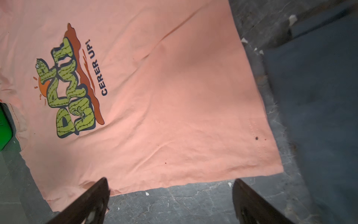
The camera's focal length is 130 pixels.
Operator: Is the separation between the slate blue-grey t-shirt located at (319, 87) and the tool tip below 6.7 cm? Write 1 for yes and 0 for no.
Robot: 0
